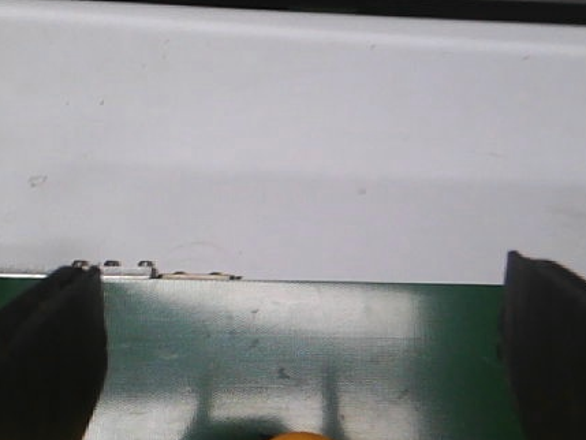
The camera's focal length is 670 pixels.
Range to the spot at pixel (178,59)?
About 395 millimeters.
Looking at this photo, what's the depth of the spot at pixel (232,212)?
About 368 millimeters.
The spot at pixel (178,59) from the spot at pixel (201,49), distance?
About 15 millimeters.
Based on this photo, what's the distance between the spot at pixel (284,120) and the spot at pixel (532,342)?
About 295 millimeters.
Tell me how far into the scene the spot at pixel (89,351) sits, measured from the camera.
About 105 millimeters.
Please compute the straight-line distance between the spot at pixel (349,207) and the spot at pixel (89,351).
About 276 millimeters.
